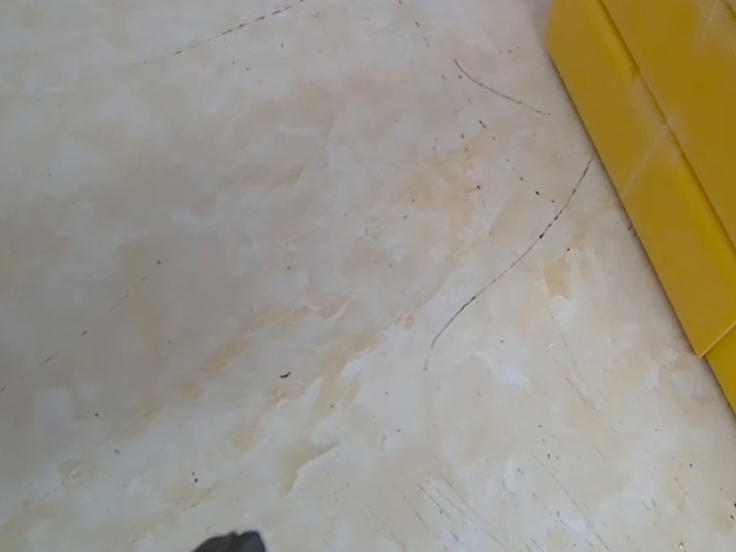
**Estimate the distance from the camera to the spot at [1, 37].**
about 424 millimeters

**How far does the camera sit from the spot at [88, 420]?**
about 353 millimeters

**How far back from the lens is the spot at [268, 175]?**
about 394 millimeters

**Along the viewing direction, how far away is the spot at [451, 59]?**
about 422 millimeters

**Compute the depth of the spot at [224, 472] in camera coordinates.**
about 343 millimeters

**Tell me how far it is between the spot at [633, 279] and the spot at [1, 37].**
about 336 millimeters

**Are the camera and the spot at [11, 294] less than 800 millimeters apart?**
yes

